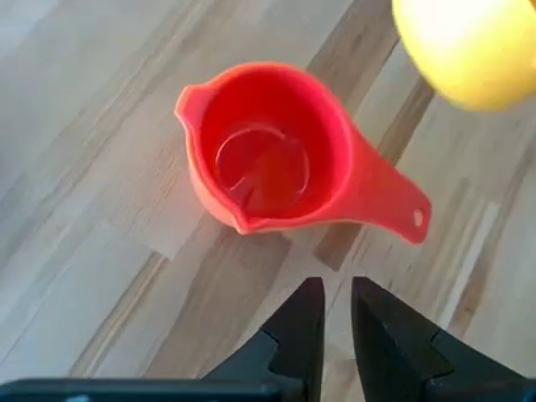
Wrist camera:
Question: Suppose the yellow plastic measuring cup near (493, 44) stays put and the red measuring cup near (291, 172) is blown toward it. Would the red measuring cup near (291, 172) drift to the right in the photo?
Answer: yes

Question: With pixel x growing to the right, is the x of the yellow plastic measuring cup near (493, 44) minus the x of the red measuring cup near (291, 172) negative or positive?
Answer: positive

